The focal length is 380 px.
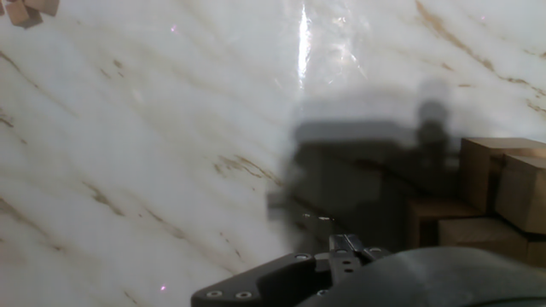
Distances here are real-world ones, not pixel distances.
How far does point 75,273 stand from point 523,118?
0.497 m

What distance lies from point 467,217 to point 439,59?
0.148m

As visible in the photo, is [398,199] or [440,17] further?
[398,199]

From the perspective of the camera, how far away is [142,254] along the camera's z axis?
0.427 m

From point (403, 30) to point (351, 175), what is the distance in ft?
0.482

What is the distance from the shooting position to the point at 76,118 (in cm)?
40.6

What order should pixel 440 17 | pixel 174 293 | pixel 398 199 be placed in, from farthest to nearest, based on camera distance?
1. pixel 174 293
2. pixel 398 199
3. pixel 440 17

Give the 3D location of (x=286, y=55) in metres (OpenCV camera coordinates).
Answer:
(0.008, -0.098, 0.376)

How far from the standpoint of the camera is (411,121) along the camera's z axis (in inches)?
14.84

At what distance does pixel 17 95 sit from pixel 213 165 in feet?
0.719

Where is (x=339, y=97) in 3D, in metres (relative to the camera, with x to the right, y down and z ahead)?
(0.060, -0.056, 0.379)

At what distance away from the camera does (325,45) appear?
1.218ft

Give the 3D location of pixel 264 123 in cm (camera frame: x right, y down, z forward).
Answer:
(-1.5, -3.2, 39.0)

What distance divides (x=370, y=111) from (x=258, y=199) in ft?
0.475

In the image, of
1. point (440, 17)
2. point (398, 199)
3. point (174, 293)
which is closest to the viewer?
point (440, 17)

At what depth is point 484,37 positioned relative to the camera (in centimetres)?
35.7

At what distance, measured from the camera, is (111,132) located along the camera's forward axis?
15.97 inches

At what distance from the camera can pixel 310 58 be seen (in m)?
0.375

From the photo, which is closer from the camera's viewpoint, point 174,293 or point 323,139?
point 323,139

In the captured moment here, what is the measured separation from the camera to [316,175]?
395 millimetres

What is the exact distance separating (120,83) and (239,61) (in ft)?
0.409

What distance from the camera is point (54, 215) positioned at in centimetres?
42.8

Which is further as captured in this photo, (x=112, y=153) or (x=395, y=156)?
(x=112, y=153)
